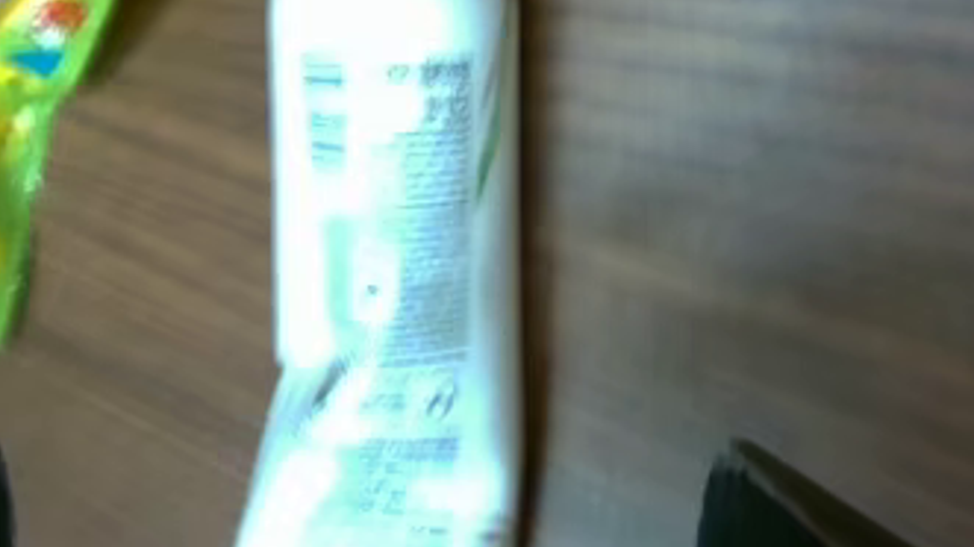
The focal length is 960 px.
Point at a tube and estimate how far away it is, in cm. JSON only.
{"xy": [375, 545], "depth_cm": 19.9}
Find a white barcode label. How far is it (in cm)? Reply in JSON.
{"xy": [322, 74], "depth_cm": 17.9}
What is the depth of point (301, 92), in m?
0.18
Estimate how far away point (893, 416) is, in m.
0.18
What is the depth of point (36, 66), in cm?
25.4
